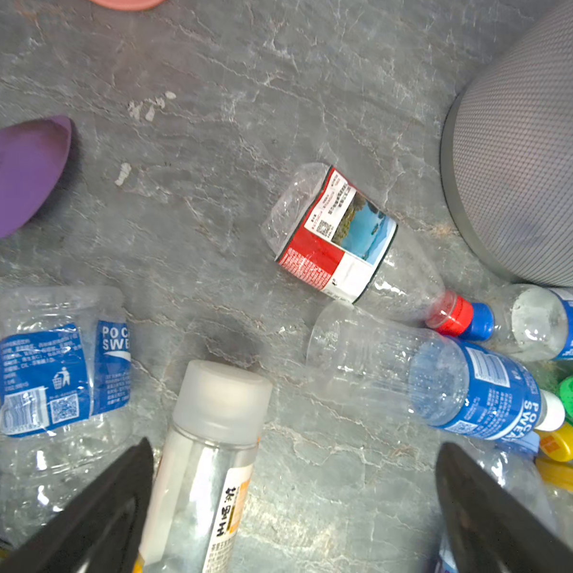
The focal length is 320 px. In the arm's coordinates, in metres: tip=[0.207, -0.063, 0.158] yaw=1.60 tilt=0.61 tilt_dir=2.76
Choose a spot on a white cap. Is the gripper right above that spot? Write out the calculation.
White cap: pixel (222, 402)
Where the gripper would land: (234, 387)
Offset right in the picture ≈ -0.007 m
Offset up in the picture ≈ -0.008 m
Picture right, in the arm's axes = (cos(yaw), sin(yaw)) = (cos(1.60), sin(1.60)) = (-0.029, 1.000)
Picture up, in the arm's axes = (-sin(yaw), cos(yaw)) = (-1.000, -0.029)
Move = offset right * picture right + offset up * picture up = -0.007 * (-0.029, 1.000) + (-0.008) * (-1.000, -0.029) = (0.008, -0.007) m
Goal = tip + move = (0.207, -0.063) + (0.008, -0.007) = (0.215, -0.070) m
Length of the move = sqrt(0.008^2 + (-0.007)^2) = 0.011 m
Lined up (within 0.02 m)? 0.011 < 0.02, so yes
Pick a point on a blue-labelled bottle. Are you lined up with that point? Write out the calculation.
Blue-labelled bottle: pixel (466, 387)
Where the gripper would land: (234, 387)
Offset right in the picture ≈ 0.154 m
Offset up in the picture ≈ -0.005 m
Picture right, in the arm's axes = (cos(yaw), sin(yaw)) = (cos(1.60), sin(1.60)) = (-0.029, 1.000)
Picture up, in the arm's axes = (-sin(yaw), cos(yaw)) = (-1.000, -0.029)
Move = offset right * picture right + offset up * picture up = 0.154 * (-0.029, 1.000) + (-0.005) * (-1.000, -0.029) = (0.001, 0.154) m
Goal = tip + move = (0.207, -0.063) + (0.001, 0.154) = (0.208, 0.091) m
Length of the move = sqrt(0.001^2 + 0.154^2) = 0.154 m
Lined up (within 0.02 m)? 0.154 >= 0.02, so no
